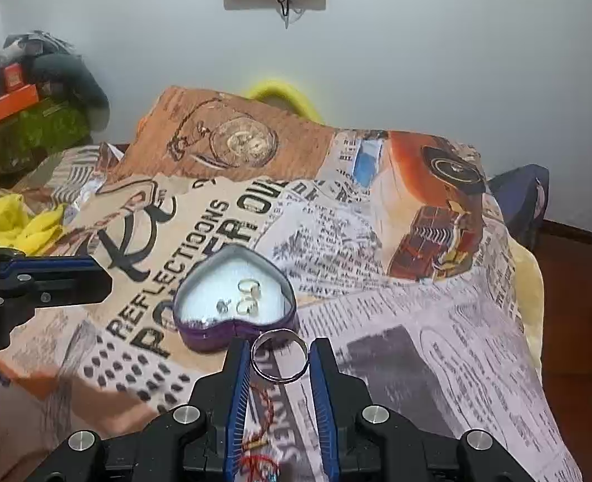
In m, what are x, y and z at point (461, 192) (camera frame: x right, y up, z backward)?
(0.311, 0.094, -0.591)

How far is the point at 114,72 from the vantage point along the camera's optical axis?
1389 millimetres

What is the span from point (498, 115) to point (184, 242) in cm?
142.0

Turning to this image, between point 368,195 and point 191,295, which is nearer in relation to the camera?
point 191,295

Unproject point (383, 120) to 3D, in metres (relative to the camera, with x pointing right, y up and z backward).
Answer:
(0.373, 0.512, -1.365)

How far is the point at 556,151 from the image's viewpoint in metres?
1.22

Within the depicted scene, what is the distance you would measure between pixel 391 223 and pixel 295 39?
1.11 m

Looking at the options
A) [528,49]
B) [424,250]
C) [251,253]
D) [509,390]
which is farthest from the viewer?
[528,49]

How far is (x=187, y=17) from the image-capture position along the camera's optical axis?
3.961 ft

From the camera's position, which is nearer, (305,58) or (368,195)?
(368,195)

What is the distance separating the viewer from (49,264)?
137mm

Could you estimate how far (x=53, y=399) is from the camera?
0.595ft

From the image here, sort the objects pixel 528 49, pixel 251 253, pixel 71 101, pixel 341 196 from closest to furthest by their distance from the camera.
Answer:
pixel 251 253
pixel 341 196
pixel 528 49
pixel 71 101

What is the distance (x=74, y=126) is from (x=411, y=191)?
1670mm

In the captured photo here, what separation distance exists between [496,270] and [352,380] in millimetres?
402

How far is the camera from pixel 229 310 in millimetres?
271

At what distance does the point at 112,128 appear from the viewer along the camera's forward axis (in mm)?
1585

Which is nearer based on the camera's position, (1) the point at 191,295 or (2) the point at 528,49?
(1) the point at 191,295

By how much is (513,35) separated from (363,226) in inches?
50.72

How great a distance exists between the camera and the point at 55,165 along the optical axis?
0.98m

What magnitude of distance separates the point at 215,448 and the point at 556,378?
4.159 ft

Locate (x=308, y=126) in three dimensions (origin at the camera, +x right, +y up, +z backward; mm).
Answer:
(33, 291, -844)

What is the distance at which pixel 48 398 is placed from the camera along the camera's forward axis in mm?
180
